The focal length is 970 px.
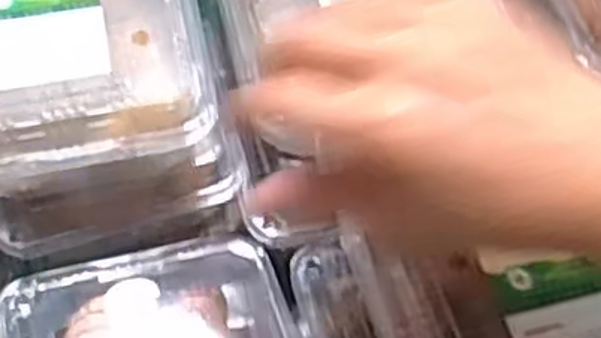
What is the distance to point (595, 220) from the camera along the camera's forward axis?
310 mm

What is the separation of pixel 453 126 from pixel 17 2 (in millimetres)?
217

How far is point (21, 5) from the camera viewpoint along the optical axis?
422mm

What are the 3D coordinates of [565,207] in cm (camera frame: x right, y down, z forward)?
(8.1, 1.2, 30.9)

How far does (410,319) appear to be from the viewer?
1.251ft

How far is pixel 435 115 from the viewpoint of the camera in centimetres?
30.7

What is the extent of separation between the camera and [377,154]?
314 mm

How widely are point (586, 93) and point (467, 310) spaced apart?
100mm

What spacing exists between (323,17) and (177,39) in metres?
0.105

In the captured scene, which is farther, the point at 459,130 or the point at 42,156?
the point at 42,156

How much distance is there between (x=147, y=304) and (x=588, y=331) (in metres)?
0.185

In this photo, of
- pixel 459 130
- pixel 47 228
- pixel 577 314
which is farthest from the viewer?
pixel 47 228

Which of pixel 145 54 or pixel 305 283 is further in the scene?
pixel 305 283

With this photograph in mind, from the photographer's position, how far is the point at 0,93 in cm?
39.9

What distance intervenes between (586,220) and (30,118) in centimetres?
22.4

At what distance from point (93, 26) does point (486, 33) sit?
0.583 ft

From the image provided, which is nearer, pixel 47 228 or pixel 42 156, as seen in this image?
pixel 42 156

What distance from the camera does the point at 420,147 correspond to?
310mm

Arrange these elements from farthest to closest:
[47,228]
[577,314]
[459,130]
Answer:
[47,228], [577,314], [459,130]

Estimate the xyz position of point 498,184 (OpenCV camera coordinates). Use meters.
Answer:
(0.061, 0.005, 0.310)

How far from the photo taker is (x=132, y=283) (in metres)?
0.438

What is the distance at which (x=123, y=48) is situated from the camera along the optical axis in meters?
0.412

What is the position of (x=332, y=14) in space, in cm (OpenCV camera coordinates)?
(1.1, -5.4, 33.9)
